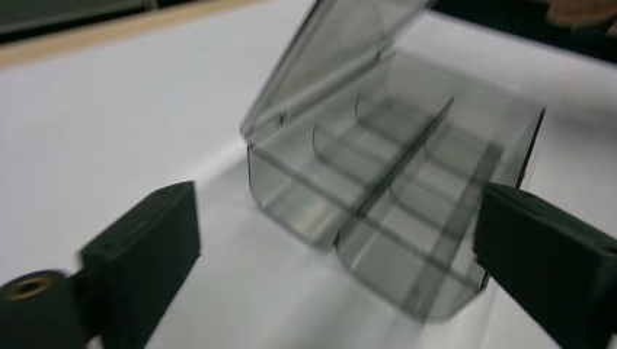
far object point x=524, y=320 vs the box at pixel x=393, y=211:
box at pixel x=393, y=211
estimated depth of point x=287, y=176 (cm):
15.2
point x=136, y=195 z-depth (cm):
19.0
more distant of point x=352, y=314 / point x=175, y=117:
point x=175, y=117
point x=504, y=44 camera depth (cm):
43.7
measured distance point x=287, y=176 to the box at pixel x=393, y=211 (cm):
8.5
point x=486, y=105 distance from lens (cm):
25.1
